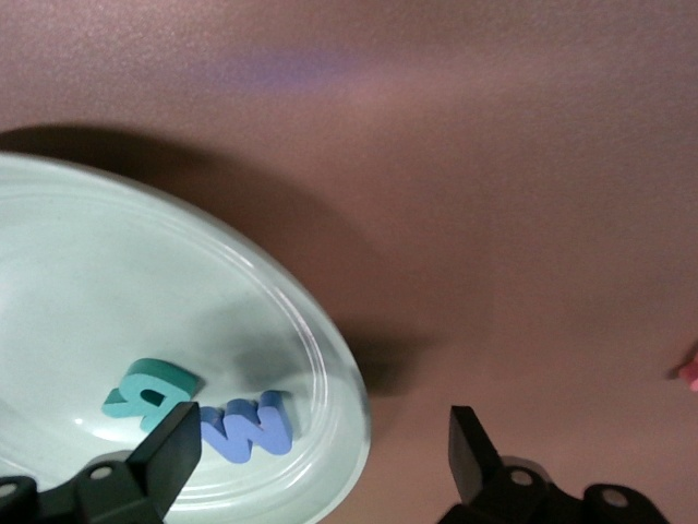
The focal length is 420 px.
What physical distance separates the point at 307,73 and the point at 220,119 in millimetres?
28

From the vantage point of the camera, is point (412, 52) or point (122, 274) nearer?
point (412, 52)

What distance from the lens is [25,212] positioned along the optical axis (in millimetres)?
128

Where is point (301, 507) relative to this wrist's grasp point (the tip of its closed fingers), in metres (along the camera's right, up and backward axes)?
(-0.012, -0.044, -0.021)

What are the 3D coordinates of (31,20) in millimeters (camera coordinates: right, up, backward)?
(-81, 62, -106)

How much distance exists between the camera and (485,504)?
0.09 m

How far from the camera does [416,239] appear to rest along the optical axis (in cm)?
14.0

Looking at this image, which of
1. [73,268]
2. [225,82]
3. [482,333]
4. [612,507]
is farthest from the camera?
[482,333]

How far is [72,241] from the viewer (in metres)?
0.14

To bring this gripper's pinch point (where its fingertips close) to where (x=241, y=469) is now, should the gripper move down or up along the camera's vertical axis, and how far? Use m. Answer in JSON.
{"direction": "down", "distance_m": 0.033}

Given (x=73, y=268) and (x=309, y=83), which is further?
(x=73, y=268)

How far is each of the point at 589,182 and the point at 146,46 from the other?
13.3 cm

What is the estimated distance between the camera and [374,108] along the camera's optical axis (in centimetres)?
11.8

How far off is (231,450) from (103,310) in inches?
3.11

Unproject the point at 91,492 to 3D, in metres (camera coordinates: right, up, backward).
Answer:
(-0.060, -0.052, -0.097)

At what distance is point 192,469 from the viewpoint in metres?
0.14

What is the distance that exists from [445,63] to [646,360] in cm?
14.5

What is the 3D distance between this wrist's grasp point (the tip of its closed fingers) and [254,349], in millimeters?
41

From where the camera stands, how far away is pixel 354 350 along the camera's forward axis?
16.7 cm

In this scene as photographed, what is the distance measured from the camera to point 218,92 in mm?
115

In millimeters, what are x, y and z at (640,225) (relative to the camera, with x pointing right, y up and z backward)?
(95, 14, -138)

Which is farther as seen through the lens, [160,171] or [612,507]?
[160,171]

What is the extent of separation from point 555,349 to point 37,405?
21.7 cm

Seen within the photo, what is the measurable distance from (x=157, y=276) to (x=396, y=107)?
0.10 metres

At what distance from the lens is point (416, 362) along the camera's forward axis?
170 mm

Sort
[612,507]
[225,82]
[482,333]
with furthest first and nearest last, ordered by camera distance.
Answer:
[482,333], [225,82], [612,507]

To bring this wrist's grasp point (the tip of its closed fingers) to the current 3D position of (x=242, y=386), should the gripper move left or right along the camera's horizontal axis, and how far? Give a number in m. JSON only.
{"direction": "left", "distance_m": 0.034}
